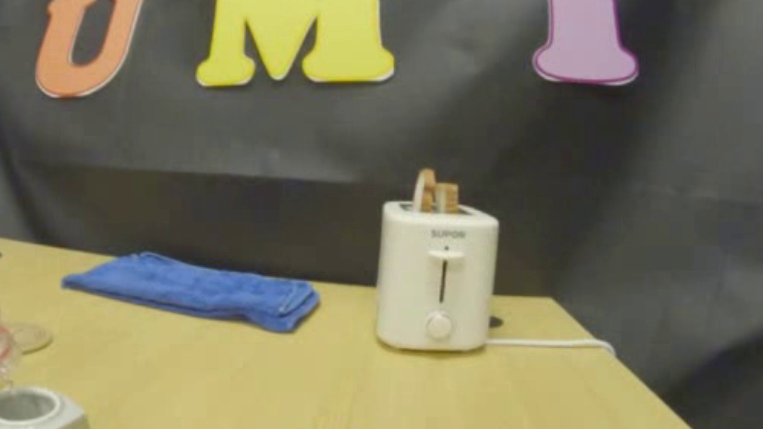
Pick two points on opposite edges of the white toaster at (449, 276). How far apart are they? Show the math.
Real span ≈ 12.2 cm
Edges: (379, 272), (493, 280)
Apparent span = √((493 - 379)² + (280 - 272)²) = 114 px
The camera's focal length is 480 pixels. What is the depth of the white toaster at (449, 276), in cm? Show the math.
Depth = focal length · real span / apparent span = 480 · 12.2 / 114 = 51.4 cm
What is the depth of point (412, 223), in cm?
48.8
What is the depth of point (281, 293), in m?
0.645
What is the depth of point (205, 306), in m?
0.584
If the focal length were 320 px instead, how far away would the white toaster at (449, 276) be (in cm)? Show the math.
Depth = focal length · real span / apparent span = 320 · 12.2 / 114 = 34.2 cm
